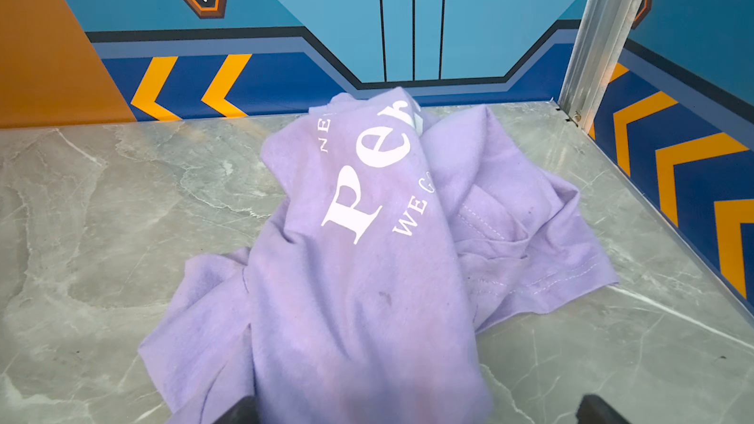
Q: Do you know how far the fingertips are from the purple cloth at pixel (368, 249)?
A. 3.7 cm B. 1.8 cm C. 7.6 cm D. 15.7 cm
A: C.
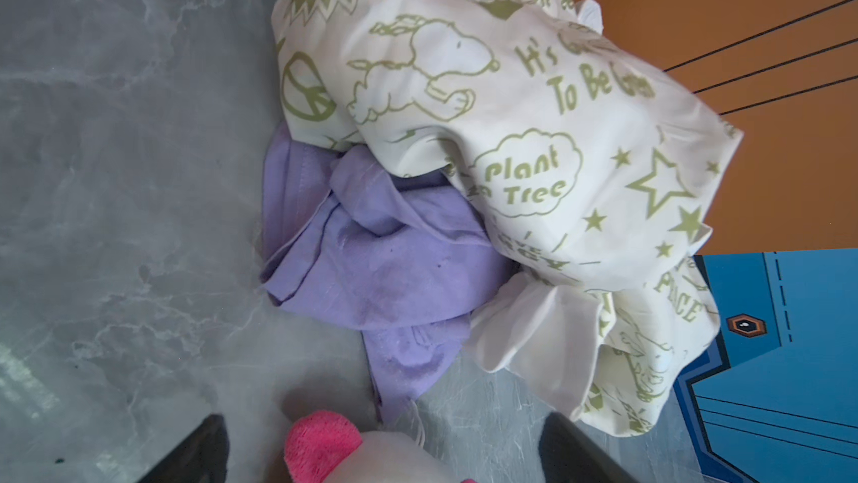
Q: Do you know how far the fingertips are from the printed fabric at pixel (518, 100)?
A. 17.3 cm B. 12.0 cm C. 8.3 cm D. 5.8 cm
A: B.
